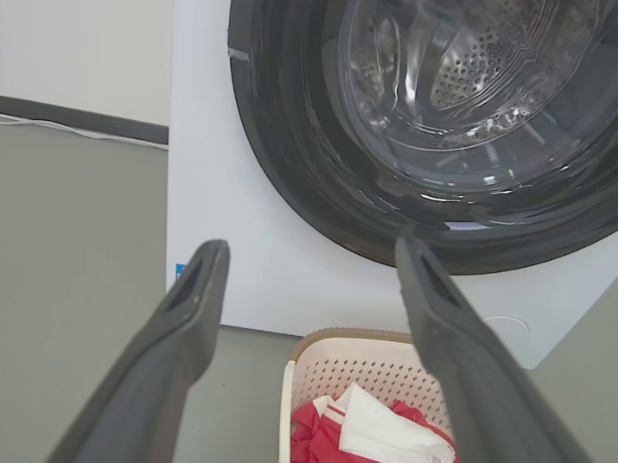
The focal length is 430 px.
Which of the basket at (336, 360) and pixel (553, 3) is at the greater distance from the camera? The basket at (336, 360).
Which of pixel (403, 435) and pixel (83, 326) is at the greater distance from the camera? Pixel (83, 326).
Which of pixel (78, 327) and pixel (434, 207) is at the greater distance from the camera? Pixel (78, 327).
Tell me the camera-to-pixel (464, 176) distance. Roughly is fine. 481 mm.
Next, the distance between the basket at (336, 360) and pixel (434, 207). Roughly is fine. 232 mm.
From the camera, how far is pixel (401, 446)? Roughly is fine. 483 mm.
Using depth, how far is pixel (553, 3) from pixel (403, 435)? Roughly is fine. 482 mm.
